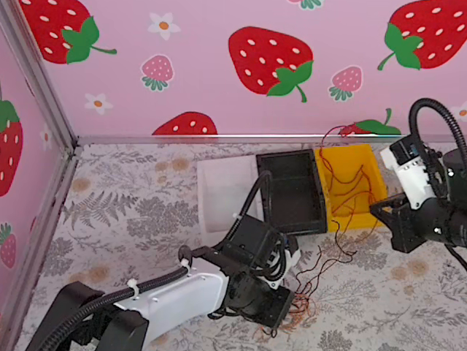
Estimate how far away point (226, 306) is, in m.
0.695
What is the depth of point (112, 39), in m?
1.073
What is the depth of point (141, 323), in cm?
49.3
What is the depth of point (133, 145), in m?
1.225
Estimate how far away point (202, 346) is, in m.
0.925
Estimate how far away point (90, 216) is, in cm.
109.8
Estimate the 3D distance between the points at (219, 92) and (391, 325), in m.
0.611
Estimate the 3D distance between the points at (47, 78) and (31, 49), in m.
0.081
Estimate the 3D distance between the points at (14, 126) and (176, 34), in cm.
36.9
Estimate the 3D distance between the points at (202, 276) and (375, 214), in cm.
27.7
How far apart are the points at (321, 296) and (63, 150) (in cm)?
71.4
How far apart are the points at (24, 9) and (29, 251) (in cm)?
47.9
